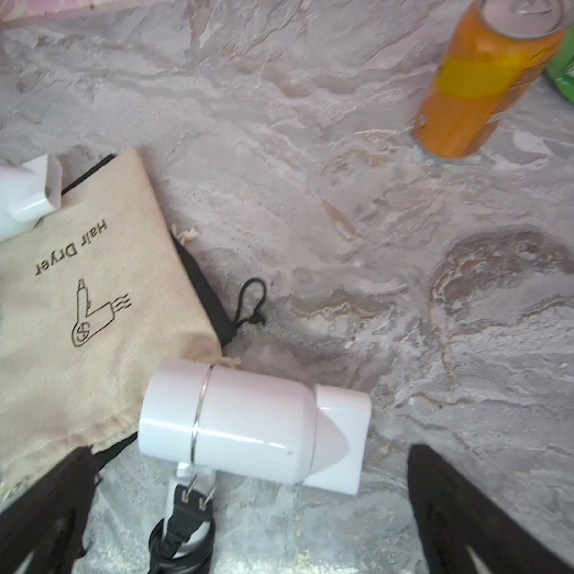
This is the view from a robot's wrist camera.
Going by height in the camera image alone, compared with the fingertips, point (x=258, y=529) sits lower.
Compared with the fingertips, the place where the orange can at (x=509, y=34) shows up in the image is higher.
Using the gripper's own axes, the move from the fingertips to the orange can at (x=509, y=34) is 6 in to the right, 5 in up and 7 in forward.
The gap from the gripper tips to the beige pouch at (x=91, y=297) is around 11 in.
